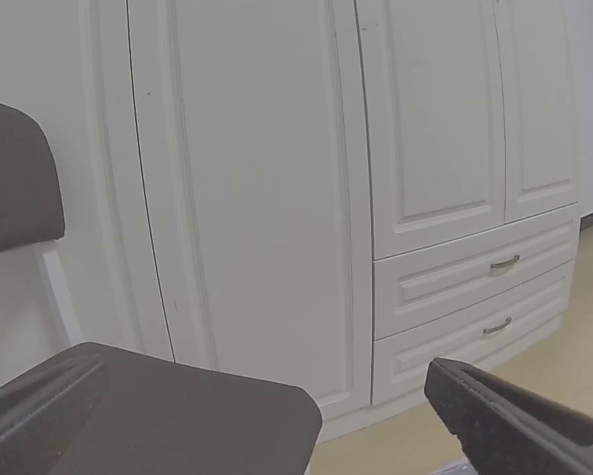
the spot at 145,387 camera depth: 370mm
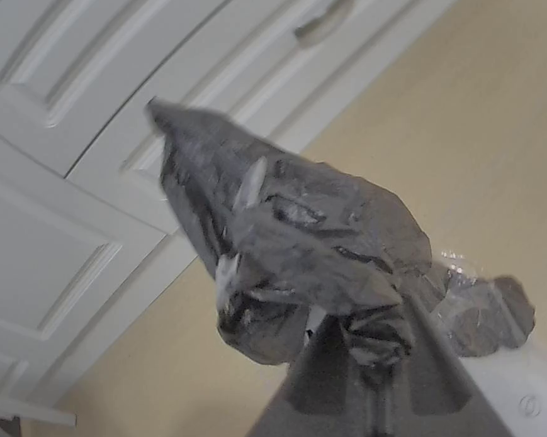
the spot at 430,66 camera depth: 433mm
